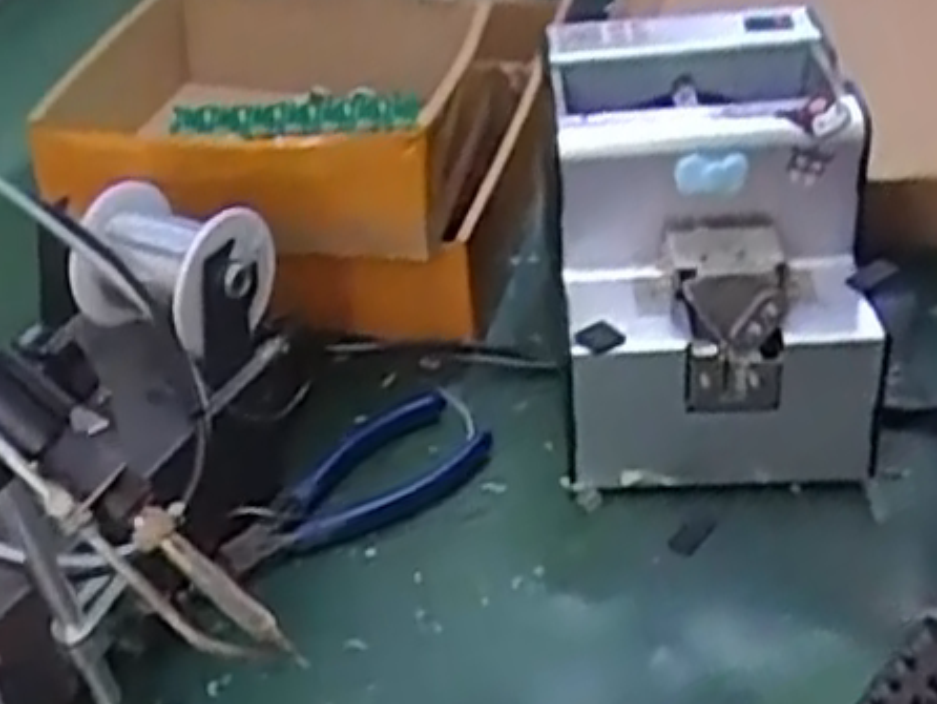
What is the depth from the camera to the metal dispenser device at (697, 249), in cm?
60.8
